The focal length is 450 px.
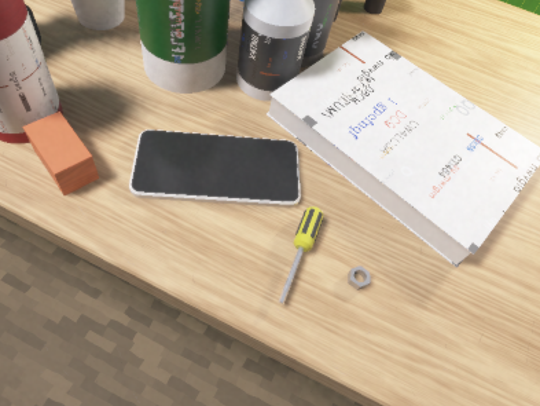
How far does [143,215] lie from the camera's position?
0.38 m

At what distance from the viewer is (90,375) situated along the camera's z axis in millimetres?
998

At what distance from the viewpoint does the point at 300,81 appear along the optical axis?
0.45 meters

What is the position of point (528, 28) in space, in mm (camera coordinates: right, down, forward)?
(350, -237, 600)

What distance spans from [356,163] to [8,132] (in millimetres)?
310

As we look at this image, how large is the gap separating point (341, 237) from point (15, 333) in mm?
934

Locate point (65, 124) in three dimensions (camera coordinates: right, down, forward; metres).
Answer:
(-0.175, -0.067, 0.374)

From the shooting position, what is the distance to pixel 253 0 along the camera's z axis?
1.268 feet

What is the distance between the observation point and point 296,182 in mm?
408

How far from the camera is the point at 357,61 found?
47.4cm

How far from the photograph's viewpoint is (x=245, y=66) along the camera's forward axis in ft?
1.45

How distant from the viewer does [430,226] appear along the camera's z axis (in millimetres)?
388
